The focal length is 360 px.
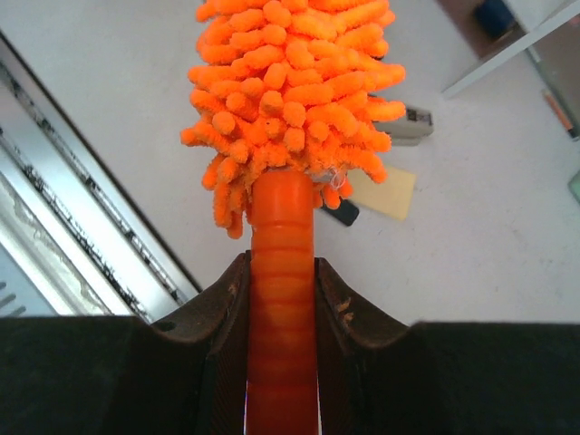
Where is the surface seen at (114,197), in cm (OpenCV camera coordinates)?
(-14.3, -2.0, 29.3)

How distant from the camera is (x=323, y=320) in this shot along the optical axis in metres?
0.096

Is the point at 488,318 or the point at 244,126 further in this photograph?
the point at 488,318

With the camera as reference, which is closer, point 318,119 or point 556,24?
point 318,119

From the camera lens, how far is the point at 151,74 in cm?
32.1

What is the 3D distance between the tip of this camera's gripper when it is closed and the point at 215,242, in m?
0.175

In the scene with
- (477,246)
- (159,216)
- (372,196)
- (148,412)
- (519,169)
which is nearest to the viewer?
(148,412)

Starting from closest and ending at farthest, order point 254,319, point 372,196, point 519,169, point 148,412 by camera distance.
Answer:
point 148,412, point 254,319, point 372,196, point 519,169

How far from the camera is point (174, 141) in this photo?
1.039 ft

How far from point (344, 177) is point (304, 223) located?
0.027 m

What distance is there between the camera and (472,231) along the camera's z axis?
0.405m

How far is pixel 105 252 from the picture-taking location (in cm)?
28.2

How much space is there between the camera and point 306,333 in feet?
0.379

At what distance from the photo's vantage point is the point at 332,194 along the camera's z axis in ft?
0.474

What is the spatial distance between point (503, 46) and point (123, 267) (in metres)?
0.433

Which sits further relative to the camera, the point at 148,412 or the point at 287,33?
the point at 287,33

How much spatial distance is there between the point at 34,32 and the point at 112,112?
8.9 cm

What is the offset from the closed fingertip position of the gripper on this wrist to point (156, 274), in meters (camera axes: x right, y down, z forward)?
(-0.107, 0.026, 0.143)

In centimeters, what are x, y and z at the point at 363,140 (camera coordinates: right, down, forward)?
(2.7, -2.9, 12.8)

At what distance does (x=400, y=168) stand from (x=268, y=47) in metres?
0.293

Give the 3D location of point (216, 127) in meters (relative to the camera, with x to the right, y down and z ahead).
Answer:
(-0.025, -0.033, 0.125)

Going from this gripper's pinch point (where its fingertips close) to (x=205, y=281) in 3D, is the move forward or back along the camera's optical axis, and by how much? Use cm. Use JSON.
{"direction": "forward", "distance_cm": 15.4}

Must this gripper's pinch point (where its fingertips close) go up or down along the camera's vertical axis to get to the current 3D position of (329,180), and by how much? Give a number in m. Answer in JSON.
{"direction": "up", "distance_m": 0.033}

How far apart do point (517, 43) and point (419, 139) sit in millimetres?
119

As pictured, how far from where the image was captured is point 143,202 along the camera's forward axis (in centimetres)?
30.0

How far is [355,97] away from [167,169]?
0.225 metres

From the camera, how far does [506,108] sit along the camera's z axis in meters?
0.459
